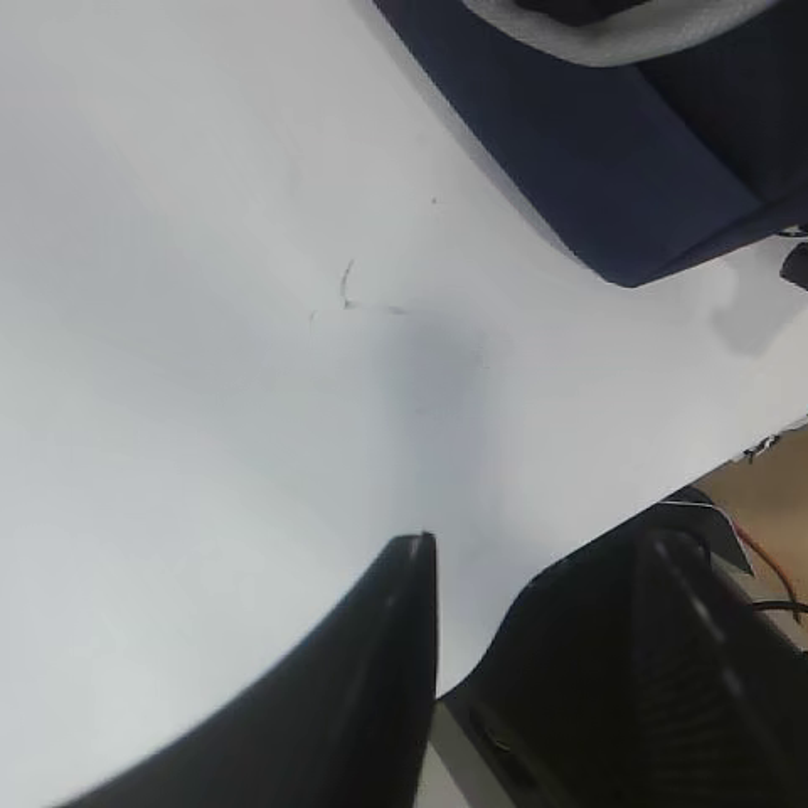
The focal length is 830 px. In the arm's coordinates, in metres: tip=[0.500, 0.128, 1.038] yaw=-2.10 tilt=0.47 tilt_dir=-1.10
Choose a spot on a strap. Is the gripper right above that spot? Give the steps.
Strap: pixel (655, 29)
Going straight down, the gripper lands at: (381, 470)
Gap right in the picture ≈ 0.058 m
Gap up in the picture ≈ 0.132 m
Picture right, in the arm's axes = (cos(yaw), sin(yaw)) = (cos(-2.10), sin(-2.10)) = (-0.505, -0.863)
Picture up, in the arm's axes = (-sin(yaw), cos(yaw)) = (0.863, -0.505)
Move = gap right * picture right + gap up * picture up = 0.058 * (-0.505, -0.863) + 0.132 * (0.863, -0.505) = (0.085, -0.117) m
Goal = tip + move = (0.500, 0.128) + (0.085, -0.117) = (0.585, 0.011) m
Distance to move = sqrt(0.085^2 + (-0.117)^2) = 0.145 m
Lined up (within 0.02 m)? 0.145 >= 0.02, so no
